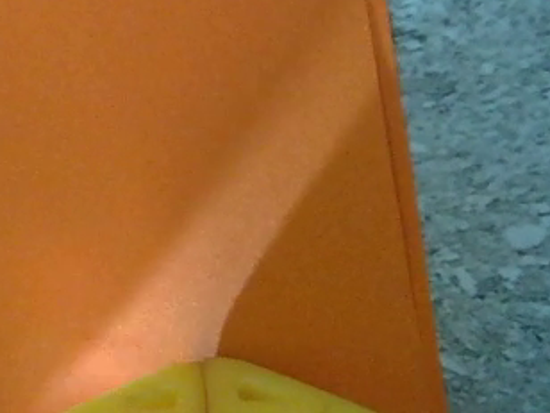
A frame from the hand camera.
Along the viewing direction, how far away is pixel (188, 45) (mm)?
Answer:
77 millimeters
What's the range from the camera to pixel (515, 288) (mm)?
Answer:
75 millimeters
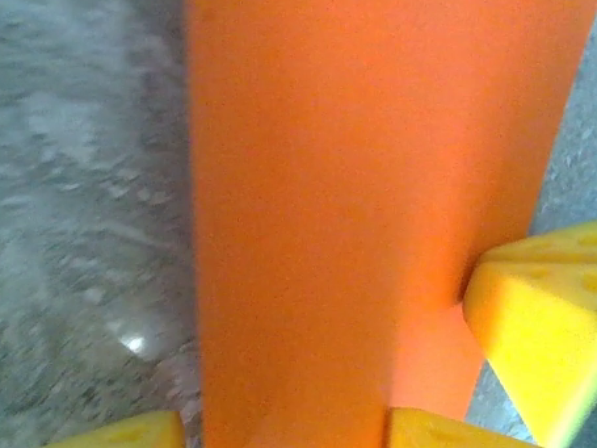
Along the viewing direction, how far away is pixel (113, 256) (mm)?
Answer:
78 millimeters
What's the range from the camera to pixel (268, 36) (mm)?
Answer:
77 millimeters
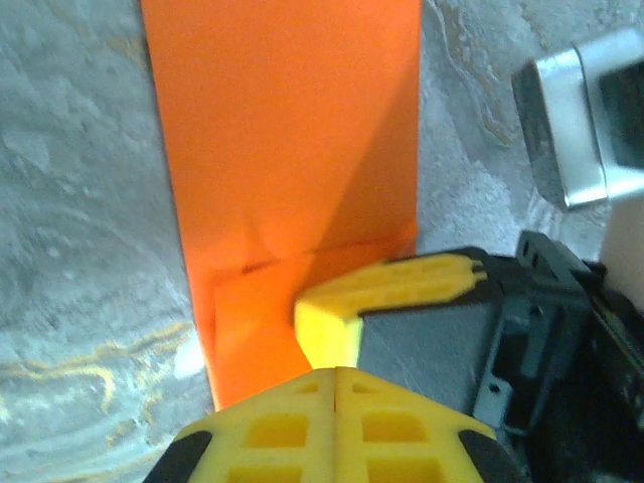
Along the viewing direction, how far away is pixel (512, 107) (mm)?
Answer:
191 millimeters
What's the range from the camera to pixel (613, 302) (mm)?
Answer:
108 millimeters
